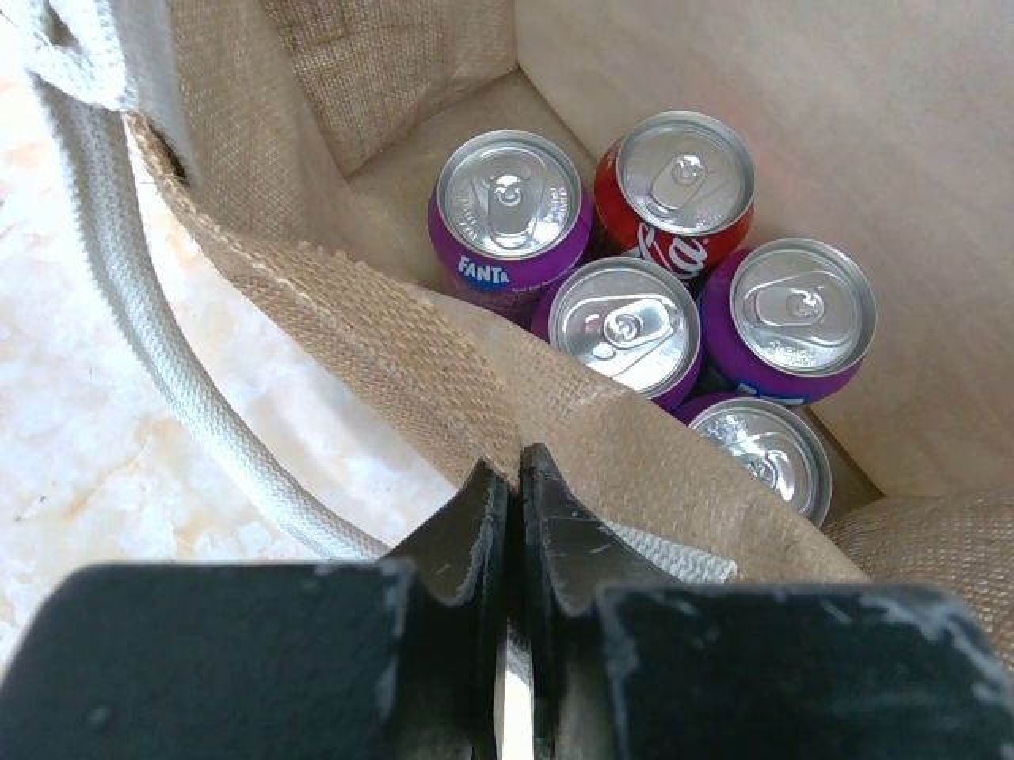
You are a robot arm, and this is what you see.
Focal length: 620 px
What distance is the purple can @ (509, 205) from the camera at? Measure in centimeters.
23.1 centimeters

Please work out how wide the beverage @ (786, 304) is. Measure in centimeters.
6.2 centimeters

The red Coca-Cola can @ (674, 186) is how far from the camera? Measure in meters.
0.232 meters

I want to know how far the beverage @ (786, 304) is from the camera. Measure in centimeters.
22.4 centimeters

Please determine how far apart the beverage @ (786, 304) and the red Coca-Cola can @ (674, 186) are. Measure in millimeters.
60 millimeters

